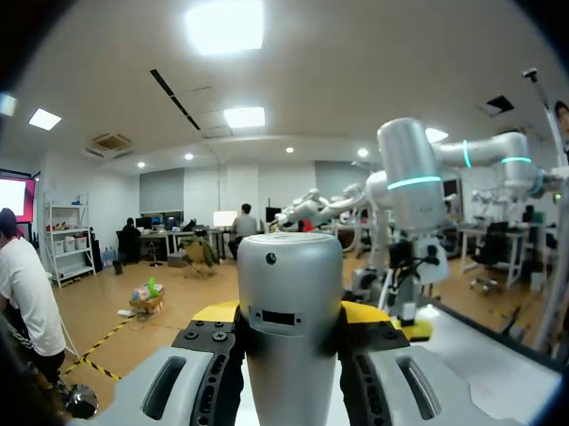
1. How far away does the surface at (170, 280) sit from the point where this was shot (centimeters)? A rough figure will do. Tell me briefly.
Along the camera's viewing axis, the surface at (170, 280) is 296 centimeters out.
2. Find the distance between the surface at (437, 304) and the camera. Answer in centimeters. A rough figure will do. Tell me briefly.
In camera coordinates, the surface at (437, 304) has a depth of 46 centimeters.
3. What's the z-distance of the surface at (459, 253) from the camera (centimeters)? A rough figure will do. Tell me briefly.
Seen from the camera, the surface at (459, 253) lies at a depth of 296 centimeters.
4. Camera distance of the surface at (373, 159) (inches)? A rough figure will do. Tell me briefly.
Seen from the camera, the surface at (373, 159) lies at a depth of 196 inches.
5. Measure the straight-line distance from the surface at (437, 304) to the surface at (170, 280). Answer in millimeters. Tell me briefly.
The surface at (170, 280) lies at a distance from the surface at (437, 304) of about 3668 millimeters.
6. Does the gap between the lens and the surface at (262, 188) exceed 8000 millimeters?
No.
